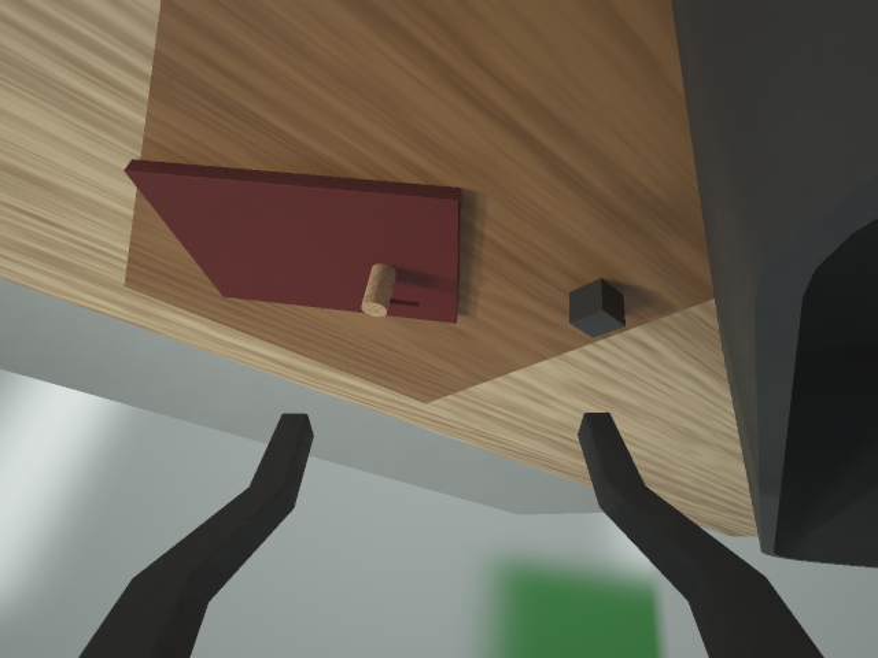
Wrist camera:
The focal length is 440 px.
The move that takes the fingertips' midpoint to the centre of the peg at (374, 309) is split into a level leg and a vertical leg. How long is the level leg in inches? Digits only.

3.2

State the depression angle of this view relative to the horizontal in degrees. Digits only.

29

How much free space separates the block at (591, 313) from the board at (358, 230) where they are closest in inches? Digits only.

2.5

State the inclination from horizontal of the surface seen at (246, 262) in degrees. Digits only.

0

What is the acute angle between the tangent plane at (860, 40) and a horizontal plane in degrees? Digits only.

90

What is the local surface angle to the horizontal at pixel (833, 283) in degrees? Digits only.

0

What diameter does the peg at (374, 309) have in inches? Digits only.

0.6

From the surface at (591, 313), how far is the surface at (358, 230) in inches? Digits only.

5.1

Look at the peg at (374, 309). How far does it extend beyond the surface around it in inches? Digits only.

1.0

